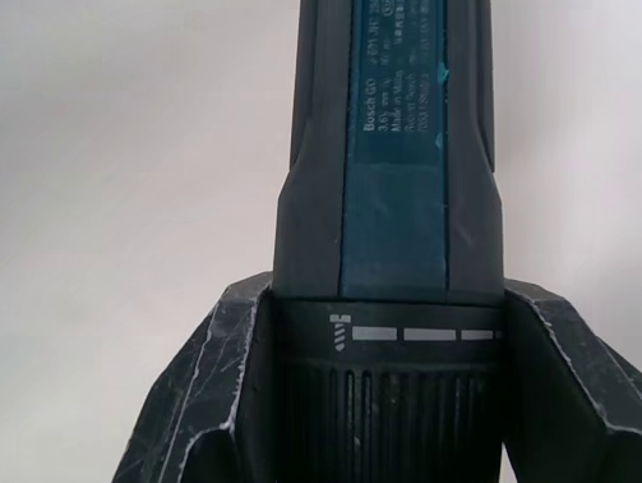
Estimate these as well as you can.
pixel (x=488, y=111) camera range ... 8 cm
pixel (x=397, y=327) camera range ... 7 cm
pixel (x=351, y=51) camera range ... 8 cm
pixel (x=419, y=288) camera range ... 7 cm
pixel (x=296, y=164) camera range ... 8 cm
